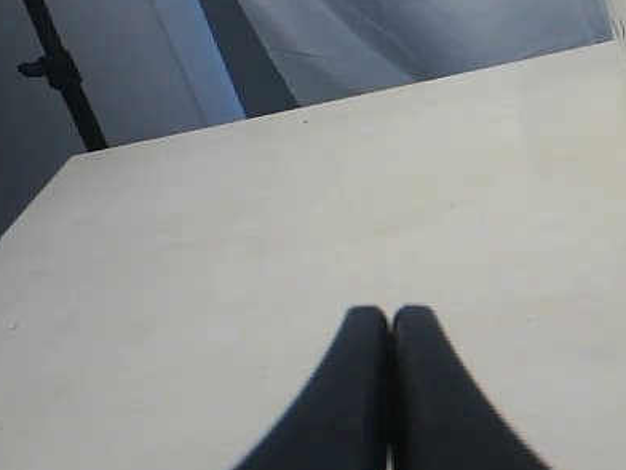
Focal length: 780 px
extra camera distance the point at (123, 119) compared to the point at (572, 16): 39.5 centimeters
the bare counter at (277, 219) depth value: 56.2 centimeters
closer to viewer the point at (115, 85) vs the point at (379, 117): The point at (379, 117)
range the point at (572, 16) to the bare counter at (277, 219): 42.5 centimeters
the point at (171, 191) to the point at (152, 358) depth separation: 17.7 centimeters
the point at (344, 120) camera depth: 66.3 centimeters
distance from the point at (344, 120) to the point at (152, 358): 27.8 centimeters
